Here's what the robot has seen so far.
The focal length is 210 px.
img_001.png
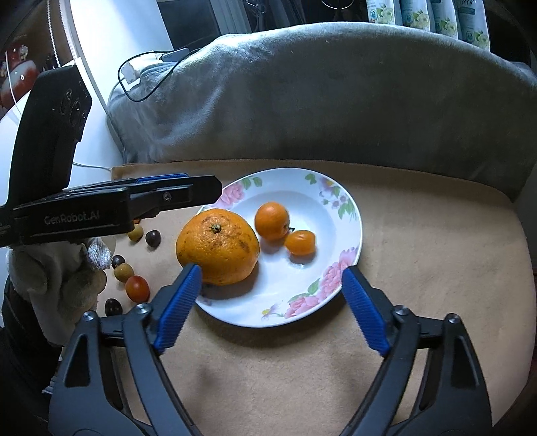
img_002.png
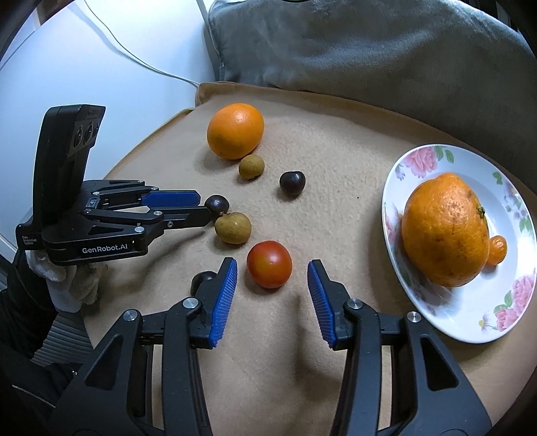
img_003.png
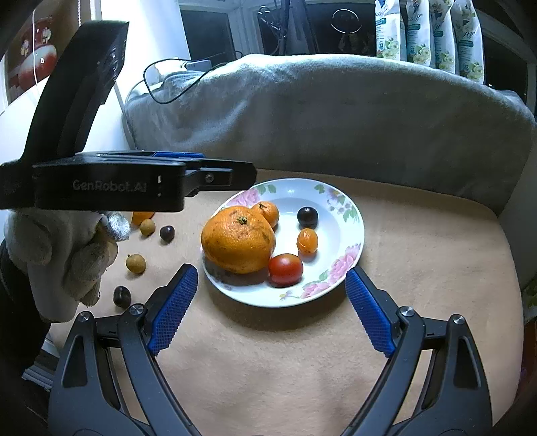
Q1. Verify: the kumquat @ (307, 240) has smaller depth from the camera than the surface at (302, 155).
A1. yes

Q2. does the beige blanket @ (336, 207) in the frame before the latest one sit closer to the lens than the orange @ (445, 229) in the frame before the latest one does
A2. no

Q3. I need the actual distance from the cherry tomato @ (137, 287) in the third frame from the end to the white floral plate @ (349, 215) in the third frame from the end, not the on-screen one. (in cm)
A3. 23.7 cm

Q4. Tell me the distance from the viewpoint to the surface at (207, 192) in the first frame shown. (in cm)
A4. 12.4 cm

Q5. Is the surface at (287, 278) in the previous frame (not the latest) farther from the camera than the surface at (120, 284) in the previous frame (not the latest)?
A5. no

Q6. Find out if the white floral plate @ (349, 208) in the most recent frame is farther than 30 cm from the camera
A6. no

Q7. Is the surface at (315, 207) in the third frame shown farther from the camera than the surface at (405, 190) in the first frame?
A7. yes

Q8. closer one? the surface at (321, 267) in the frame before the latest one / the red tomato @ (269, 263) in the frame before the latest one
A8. the surface at (321, 267) in the frame before the latest one

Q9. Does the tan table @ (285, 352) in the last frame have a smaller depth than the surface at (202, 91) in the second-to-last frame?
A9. yes

